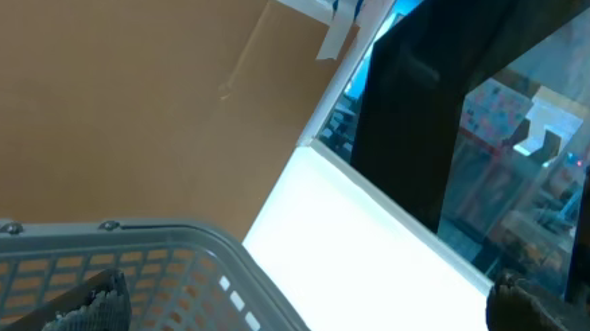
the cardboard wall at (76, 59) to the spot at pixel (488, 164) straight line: 23.0 inches.
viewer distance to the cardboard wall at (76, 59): 19.5 inches.
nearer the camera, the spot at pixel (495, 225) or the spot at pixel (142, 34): The spot at pixel (142, 34).
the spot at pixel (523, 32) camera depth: 25.6 inches.
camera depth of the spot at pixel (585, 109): 23.3 inches.
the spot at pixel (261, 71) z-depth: 26.9 inches.
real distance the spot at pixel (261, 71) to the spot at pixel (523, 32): 16.1 inches.
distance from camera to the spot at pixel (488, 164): 26.2 inches.
